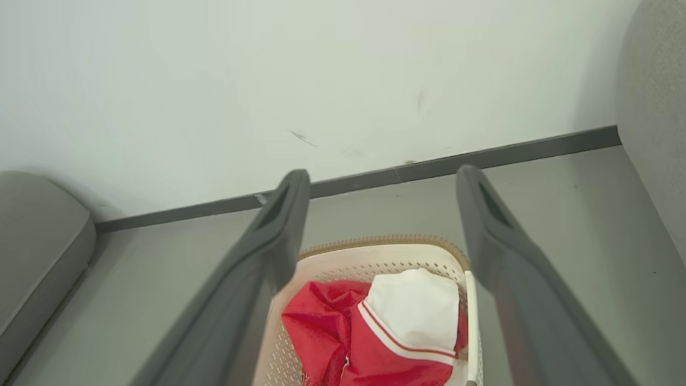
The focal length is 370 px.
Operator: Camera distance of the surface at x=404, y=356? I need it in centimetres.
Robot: About 46.4 cm.
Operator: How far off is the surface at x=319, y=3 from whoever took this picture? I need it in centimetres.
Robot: Maybe 52.6 cm.
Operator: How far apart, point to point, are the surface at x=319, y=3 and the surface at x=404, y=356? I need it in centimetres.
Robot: They're about 49.2 cm apart.
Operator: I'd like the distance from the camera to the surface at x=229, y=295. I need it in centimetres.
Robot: Around 7.2 cm.
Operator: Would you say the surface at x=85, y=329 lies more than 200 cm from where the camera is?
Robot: No.
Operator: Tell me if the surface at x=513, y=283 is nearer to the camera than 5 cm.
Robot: No.
